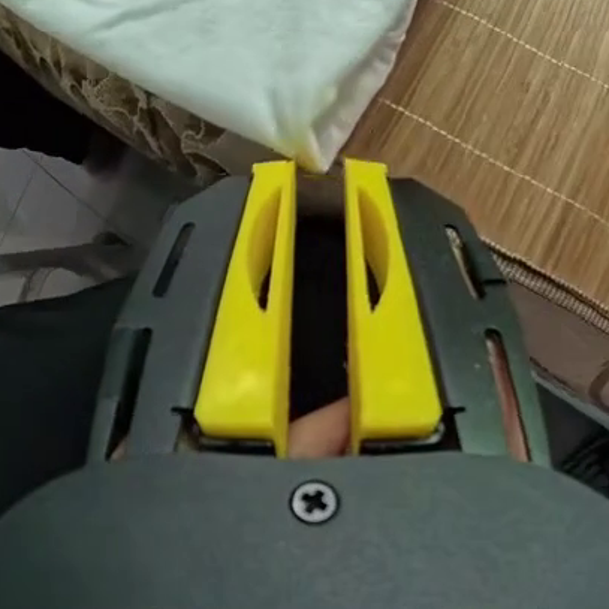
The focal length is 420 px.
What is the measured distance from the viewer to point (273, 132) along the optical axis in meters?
0.17

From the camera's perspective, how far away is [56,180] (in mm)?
867

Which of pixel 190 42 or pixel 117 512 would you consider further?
pixel 190 42

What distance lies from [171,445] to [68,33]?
27.0cm

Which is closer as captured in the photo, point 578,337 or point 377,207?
point 377,207

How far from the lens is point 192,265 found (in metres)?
0.09

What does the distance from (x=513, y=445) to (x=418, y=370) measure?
0.069 feet

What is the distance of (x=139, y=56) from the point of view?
191 mm

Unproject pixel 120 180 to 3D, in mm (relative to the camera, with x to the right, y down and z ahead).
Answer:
(-403, -249, 824)

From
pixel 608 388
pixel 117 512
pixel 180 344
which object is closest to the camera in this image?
pixel 117 512

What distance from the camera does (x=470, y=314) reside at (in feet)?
0.25

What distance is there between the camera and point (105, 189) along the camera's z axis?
83.7cm

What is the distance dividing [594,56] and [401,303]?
203 mm

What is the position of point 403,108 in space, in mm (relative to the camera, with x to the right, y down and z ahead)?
(49, -94, 184)

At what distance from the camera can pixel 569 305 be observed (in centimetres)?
17.7

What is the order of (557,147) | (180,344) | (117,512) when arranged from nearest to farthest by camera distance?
(117,512) → (180,344) → (557,147)

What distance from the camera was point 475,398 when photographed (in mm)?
67

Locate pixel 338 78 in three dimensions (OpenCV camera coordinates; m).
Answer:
(0.015, -0.098, 0.163)

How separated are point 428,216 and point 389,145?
108 mm

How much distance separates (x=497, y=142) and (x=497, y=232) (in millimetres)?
44

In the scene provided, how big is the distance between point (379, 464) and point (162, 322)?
0.05 metres

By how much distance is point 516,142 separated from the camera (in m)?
0.17
